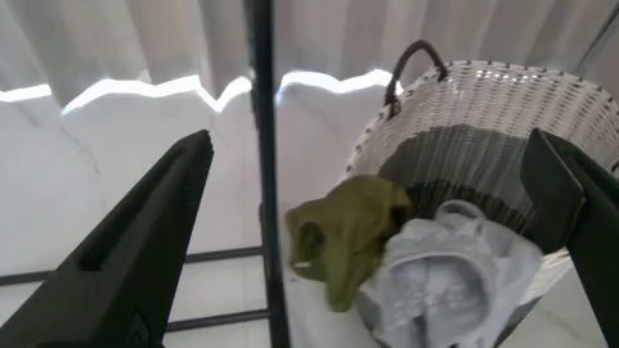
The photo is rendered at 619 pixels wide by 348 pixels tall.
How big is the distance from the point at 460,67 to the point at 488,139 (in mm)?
188

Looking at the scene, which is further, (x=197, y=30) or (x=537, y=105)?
(x=197, y=30)

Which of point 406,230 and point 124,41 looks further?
point 124,41

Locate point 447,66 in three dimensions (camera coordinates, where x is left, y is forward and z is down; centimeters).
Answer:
(-22.3, 65.5, -17.5)

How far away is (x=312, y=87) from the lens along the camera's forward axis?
4.356ft

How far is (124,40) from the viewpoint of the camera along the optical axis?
45.96 inches

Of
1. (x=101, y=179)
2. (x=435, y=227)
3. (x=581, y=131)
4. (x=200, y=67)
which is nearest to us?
(x=435, y=227)

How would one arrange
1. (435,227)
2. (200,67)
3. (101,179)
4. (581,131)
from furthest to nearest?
(200,67) → (101,179) → (581,131) → (435,227)

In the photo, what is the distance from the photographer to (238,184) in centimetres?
107.4

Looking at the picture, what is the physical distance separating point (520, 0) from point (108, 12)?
112.8 centimetres

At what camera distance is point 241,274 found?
35.94 inches

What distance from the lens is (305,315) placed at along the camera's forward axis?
86.1 centimetres

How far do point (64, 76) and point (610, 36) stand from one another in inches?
58.66

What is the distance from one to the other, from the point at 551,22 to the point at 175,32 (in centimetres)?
110.6

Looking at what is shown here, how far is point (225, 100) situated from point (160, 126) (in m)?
0.203

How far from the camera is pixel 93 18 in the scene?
1118mm

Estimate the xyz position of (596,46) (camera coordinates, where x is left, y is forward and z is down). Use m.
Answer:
(-0.788, 1.072, -0.349)

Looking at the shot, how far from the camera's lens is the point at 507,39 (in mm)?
1242

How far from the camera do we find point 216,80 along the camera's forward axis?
4.028 ft

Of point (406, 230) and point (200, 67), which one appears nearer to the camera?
point (406, 230)

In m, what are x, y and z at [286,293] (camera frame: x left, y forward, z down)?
(0.047, 0.884, 0.248)

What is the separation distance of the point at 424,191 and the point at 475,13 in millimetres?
600

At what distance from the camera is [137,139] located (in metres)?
1.161
